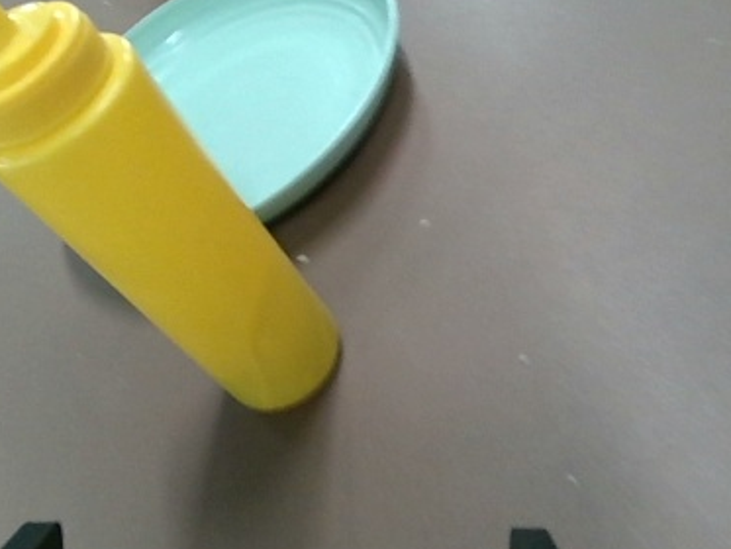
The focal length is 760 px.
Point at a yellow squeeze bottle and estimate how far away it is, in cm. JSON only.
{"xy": [75, 128], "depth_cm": 17.3}
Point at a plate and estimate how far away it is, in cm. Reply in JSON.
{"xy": [271, 57], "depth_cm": 39.8}
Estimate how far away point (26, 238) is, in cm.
40.6
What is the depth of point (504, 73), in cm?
32.7
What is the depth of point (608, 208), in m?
0.266
